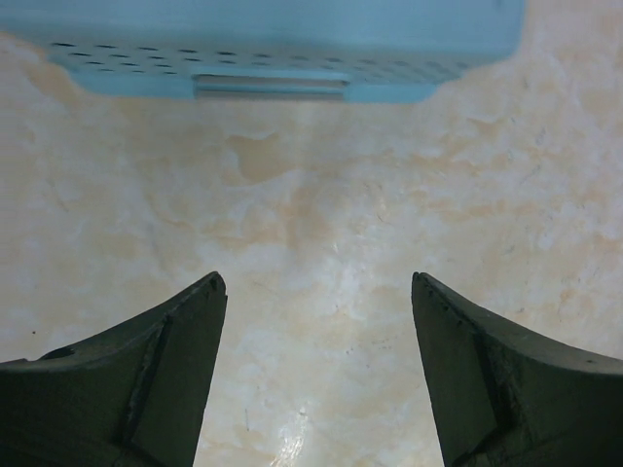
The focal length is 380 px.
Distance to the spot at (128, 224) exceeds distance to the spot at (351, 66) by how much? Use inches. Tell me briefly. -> Just about 1.9 inches.
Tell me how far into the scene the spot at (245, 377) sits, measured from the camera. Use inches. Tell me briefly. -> It's 10.4 inches away.
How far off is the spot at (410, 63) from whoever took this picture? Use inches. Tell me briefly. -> The depth is 6.5 inches.
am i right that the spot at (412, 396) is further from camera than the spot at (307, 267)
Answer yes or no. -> yes
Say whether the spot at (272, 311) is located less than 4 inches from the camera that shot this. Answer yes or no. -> no
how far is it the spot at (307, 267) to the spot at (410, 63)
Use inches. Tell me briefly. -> That's roughly 5.4 inches.
